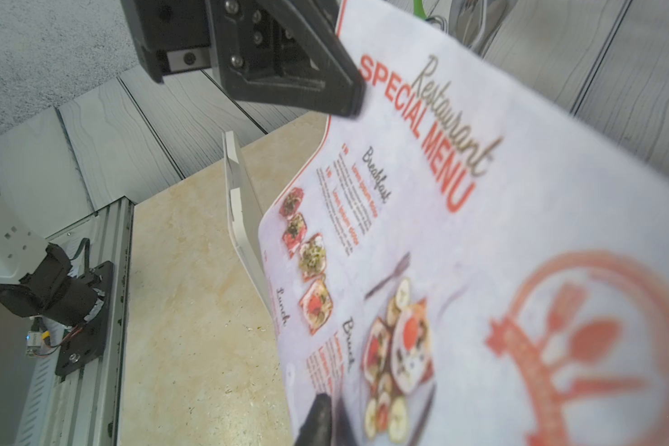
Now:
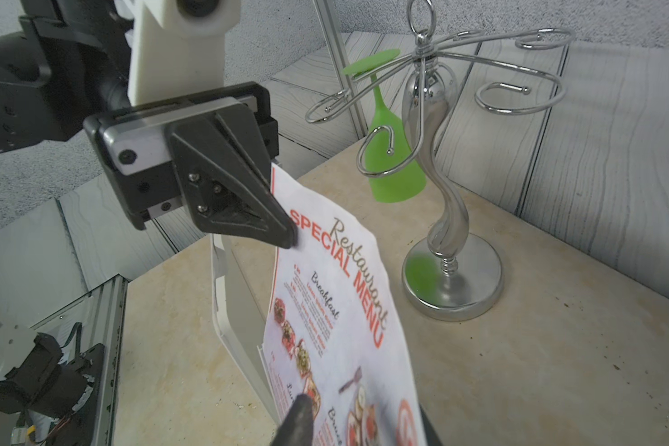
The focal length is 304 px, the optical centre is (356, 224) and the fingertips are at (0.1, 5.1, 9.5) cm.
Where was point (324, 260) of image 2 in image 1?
[390, 126]
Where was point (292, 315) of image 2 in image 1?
[312, 205]
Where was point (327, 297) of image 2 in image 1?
[379, 177]
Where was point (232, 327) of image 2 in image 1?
[248, 239]
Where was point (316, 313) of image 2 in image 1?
[355, 199]
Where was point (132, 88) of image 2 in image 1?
out of view
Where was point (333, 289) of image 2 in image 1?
[391, 163]
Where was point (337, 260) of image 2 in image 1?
[407, 121]
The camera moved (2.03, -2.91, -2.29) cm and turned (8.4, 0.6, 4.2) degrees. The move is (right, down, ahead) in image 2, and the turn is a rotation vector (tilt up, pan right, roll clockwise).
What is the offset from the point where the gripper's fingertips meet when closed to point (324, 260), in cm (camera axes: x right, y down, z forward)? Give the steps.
Same point in image 1: (390, 126)
Lens distortion: small, but non-square pixels can throw off triangulation
Estimated depth ~ 12.9 cm
Right of the camera = (x - centre x) * depth / focal length = (324 - 356) * 12.9 / 304 = -1.4 cm
Down from the camera = (y - centre y) * depth / focal length = (260 - 224) * 12.9 / 304 = 1.5 cm
Offset = (right, down, depth) - fingertips = (-1.4, 1.5, 12.9) - (0.1, 5.1, 9.5) = (-1.5, -3.6, 3.4) cm
If I closed now, would that point be between the fingertips? no
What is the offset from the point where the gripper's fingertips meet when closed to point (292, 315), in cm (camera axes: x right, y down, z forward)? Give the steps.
Same point in image 1: (312, 205)
Lens distortion: small, but non-square pixels can throw off triangulation
Estimated depth ~ 16.3 cm
Right of the camera ~ -3.4 cm
Down from the camera ~ 4.5 cm
Offset = (right, down, depth) - fingertips = (-3.4, 4.5, 16.3) - (0.1, 5.1, 9.5) = (-3.5, -0.6, 6.8) cm
If I closed now, would that point be between the fingertips? no
